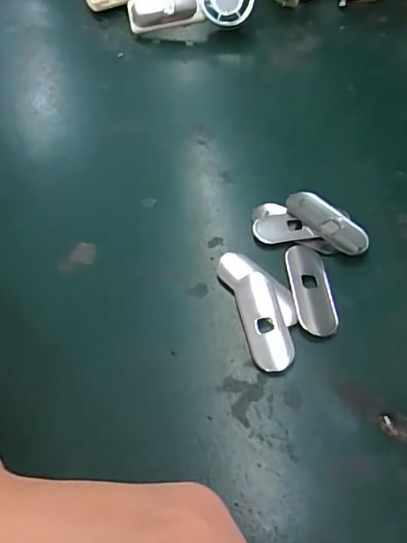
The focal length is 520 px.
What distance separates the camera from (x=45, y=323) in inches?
10.13

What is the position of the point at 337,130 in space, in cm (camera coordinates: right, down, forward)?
(8.3, -8.7, 31.5)

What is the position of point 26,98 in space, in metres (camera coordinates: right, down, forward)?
(-0.124, -0.122, 0.360)

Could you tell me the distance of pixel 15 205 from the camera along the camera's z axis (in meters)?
0.304

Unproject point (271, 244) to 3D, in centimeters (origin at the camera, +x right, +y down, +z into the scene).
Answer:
(3.6, -1.5, 27.2)

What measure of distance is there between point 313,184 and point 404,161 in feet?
0.195

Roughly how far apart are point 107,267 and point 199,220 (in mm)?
57

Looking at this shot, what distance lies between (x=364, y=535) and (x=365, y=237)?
0.137 m

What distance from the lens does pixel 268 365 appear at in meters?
0.232

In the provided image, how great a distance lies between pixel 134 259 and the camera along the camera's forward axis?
0.905 feet

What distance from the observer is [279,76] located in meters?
0.358

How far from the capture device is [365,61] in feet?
1.186

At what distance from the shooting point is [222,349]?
242 mm

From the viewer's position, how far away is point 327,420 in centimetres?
22.0

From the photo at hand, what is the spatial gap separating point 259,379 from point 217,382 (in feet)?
0.061

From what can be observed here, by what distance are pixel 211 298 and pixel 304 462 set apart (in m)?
0.087

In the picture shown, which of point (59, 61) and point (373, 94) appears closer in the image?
point (373, 94)

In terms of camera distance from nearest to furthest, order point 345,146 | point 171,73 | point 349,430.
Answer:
point 349,430
point 345,146
point 171,73

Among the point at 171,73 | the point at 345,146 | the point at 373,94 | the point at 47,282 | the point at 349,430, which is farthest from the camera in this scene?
the point at 171,73

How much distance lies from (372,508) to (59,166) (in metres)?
0.250

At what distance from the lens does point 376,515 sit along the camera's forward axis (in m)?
0.198

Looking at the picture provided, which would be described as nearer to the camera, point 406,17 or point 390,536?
point 390,536

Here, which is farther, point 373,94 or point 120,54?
point 120,54
